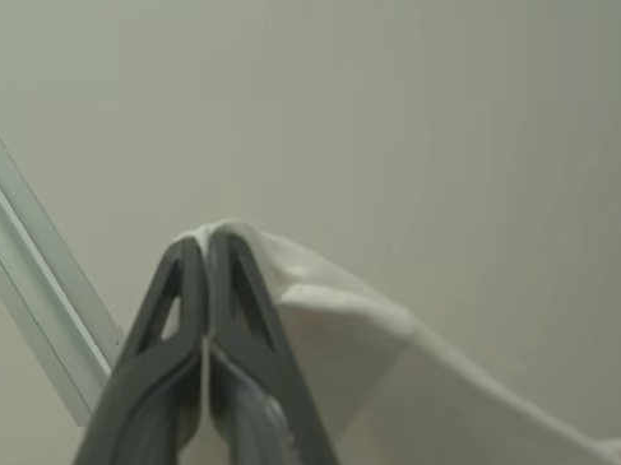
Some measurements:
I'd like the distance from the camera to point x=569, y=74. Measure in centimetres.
Around 38.4cm.
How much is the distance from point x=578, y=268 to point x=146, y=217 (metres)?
Around 0.282m.
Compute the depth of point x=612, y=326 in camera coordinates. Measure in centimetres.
Around 39.3cm.
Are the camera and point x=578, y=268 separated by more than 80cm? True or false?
False.
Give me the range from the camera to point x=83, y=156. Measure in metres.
Around 0.468m.
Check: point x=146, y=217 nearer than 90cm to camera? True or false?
True.
